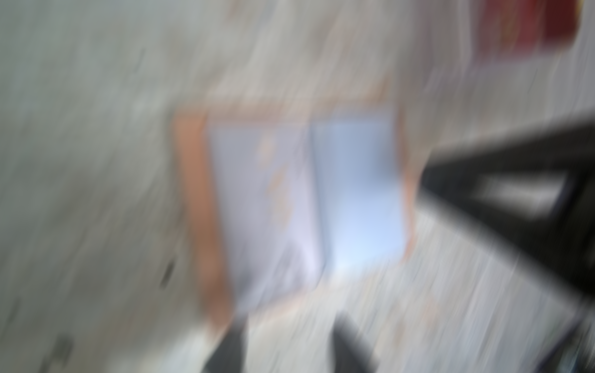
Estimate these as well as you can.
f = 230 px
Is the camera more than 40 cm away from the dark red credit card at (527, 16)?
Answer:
No.
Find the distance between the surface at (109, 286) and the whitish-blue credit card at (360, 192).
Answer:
About 14.0 cm.
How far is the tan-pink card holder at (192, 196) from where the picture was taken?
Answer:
About 11.0 cm.
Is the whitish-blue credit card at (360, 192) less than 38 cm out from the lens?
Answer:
Yes.
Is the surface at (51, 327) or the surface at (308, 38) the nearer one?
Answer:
The surface at (51, 327).
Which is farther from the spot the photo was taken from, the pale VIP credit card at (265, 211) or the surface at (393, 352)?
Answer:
The surface at (393, 352).
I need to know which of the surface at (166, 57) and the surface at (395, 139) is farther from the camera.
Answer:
The surface at (395, 139).
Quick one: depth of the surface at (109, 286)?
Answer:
About 9.5 cm.
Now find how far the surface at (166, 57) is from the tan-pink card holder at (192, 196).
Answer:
About 6.1 cm.
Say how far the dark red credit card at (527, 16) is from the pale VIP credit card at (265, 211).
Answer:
About 22.9 cm.
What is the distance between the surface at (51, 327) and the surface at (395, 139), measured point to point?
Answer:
About 20.7 cm.
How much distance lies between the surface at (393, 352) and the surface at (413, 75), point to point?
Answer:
About 20.8 cm.
